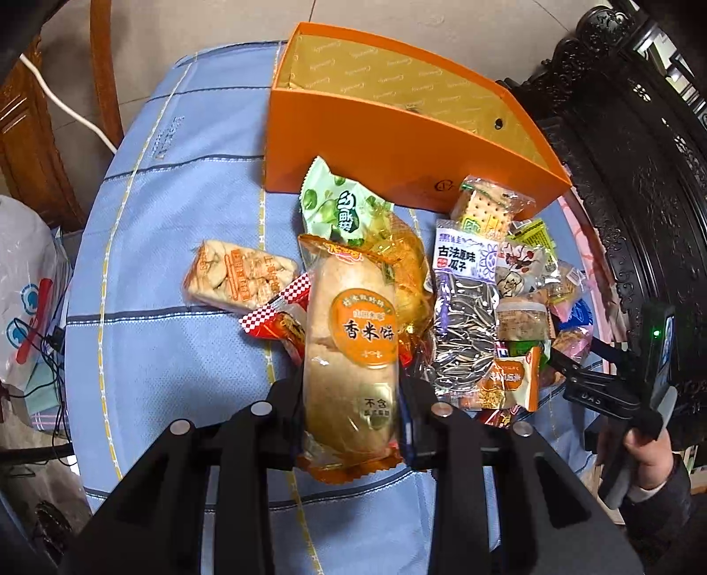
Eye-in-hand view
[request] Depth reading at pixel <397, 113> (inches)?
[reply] It's about 6.3 inches away.
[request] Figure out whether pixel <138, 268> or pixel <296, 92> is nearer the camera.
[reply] Closer: pixel <296, 92>
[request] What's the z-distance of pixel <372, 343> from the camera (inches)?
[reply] Around 3.6 inches.
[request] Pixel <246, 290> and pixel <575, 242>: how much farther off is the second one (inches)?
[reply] Close to 7.6 inches.
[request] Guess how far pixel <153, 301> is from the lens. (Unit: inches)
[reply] It's about 7.1 inches away.
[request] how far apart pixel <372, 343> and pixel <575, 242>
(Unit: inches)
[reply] Straight line: 20.0 inches.
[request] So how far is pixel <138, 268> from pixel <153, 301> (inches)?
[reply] That's roughly 1.4 inches.
